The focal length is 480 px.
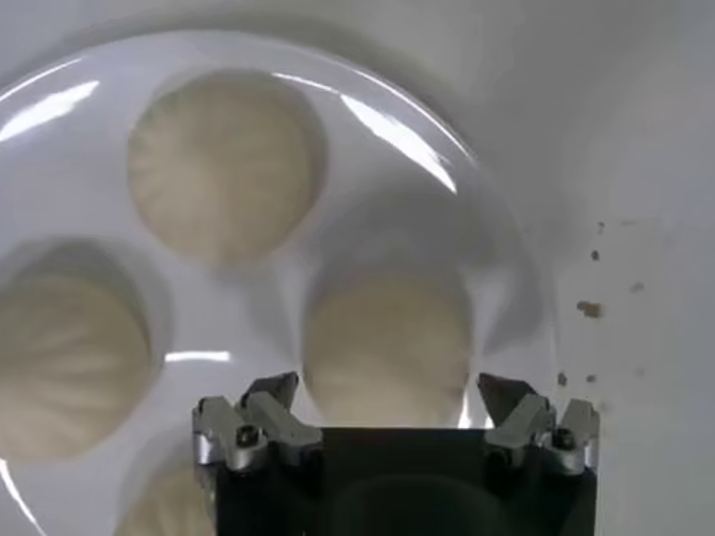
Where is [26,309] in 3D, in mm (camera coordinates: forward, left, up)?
(197, 134, -17)

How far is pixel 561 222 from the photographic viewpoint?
0.864 ft

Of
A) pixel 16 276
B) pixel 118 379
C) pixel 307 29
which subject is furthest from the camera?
pixel 307 29

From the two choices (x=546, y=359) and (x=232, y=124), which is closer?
(x=232, y=124)

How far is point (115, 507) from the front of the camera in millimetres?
236

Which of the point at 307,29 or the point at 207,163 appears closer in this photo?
the point at 207,163

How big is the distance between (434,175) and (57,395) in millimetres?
192

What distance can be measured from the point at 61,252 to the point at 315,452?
16.2cm

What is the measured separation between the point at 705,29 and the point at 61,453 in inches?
15.53

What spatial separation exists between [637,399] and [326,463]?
209mm

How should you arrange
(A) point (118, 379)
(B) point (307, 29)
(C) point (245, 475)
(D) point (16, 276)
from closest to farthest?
1. (C) point (245, 475)
2. (A) point (118, 379)
3. (D) point (16, 276)
4. (B) point (307, 29)

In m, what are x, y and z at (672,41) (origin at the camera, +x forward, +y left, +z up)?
(0.271, -0.179, 0.129)

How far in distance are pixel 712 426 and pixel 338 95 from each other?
282mm

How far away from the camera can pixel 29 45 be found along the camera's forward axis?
233 mm

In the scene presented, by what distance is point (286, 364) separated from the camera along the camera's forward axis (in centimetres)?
24.4

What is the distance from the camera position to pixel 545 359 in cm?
24.8

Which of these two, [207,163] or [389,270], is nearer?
[207,163]

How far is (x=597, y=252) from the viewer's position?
26.6 cm

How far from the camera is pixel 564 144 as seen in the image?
263mm

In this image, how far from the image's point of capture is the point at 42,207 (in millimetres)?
225

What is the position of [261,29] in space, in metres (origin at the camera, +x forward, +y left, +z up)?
(0.245, 0.048, 0.120)

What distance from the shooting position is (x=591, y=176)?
0.27 metres

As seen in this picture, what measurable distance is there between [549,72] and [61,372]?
0.28 metres
